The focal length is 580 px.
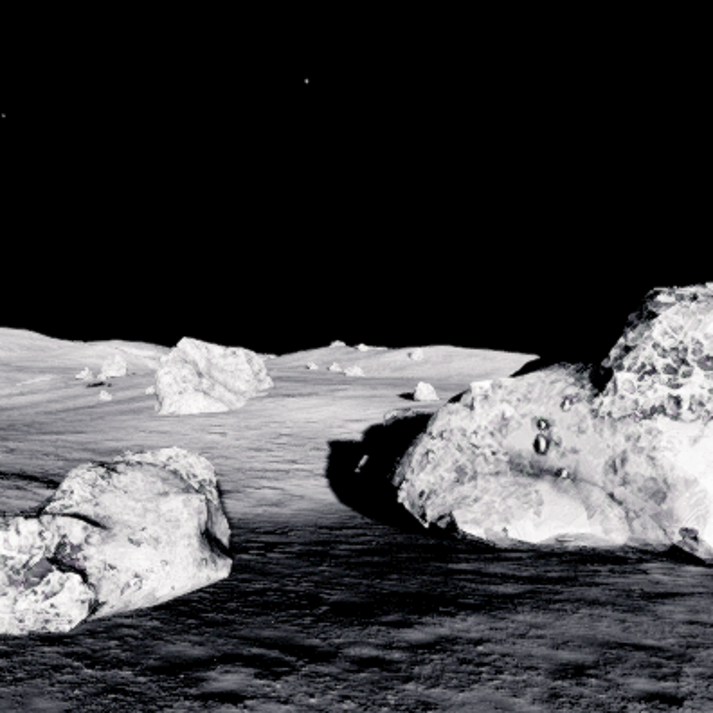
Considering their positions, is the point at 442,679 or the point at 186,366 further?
the point at 186,366

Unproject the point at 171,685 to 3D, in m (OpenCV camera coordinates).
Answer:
(-2.41, 4.30, 6.99)

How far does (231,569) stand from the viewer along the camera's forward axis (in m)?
12.0

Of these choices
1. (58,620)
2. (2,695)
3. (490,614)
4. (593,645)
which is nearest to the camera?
(2,695)

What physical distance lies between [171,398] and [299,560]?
140 feet

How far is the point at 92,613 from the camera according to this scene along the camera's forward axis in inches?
343

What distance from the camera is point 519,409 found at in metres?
17.4

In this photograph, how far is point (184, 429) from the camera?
45.9m

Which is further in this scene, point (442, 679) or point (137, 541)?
point (137, 541)

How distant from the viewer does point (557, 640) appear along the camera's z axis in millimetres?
9762

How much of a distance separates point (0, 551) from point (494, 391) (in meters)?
14.0

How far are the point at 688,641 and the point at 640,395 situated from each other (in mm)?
6301

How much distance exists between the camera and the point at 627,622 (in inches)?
431

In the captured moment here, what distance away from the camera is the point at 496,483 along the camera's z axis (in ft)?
55.9

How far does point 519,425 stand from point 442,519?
3.59 m

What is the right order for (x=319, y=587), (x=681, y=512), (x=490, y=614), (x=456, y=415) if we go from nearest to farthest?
1. (x=490, y=614)
2. (x=319, y=587)
3. (x=681, y=512)
4. (x=456, y=415)

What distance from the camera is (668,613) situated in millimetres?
11646

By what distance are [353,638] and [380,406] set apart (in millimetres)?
43472

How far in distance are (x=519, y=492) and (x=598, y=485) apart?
6.91 feet

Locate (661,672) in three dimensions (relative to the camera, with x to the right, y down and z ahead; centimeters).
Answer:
(455, 479, 863)

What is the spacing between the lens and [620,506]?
47.8 ft

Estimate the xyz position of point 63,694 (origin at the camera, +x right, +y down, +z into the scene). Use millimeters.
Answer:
(-3591, 4156, 6485)

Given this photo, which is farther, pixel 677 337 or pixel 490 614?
pixel 677 337
